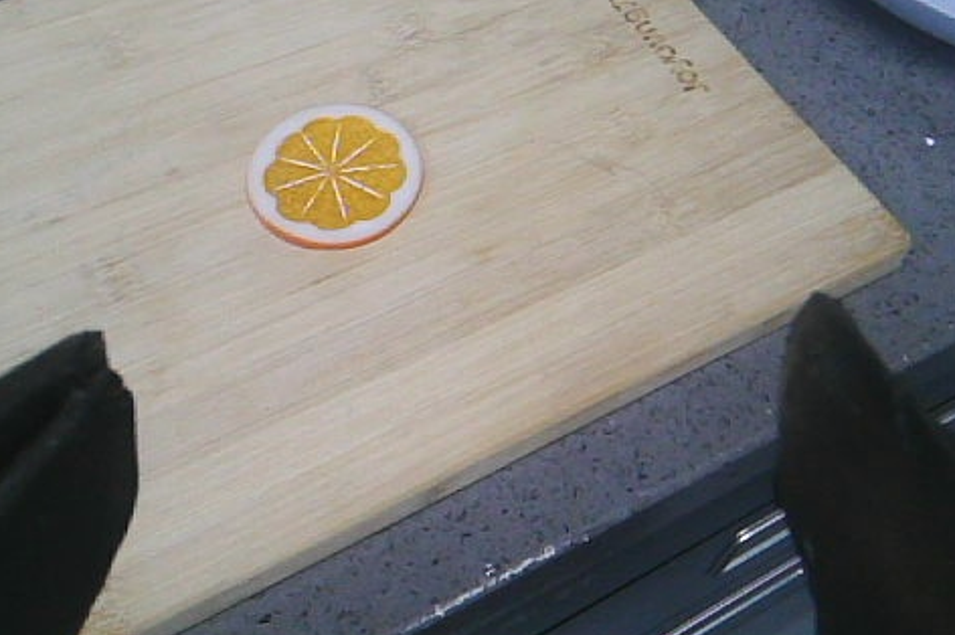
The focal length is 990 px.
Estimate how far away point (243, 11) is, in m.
0.38
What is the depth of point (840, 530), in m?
0.09
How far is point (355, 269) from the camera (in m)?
0.31
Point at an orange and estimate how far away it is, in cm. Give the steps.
Pixel: (332, 180)
Edges: (249, 176), (421, 176)
Size in pixels = 421 - 249 = 172 px
Real size ≈ 5.6 cm
Distance from the camera = focal length · real size / size in pixels = 990 · 5.6 / 172 = 32.2 cm
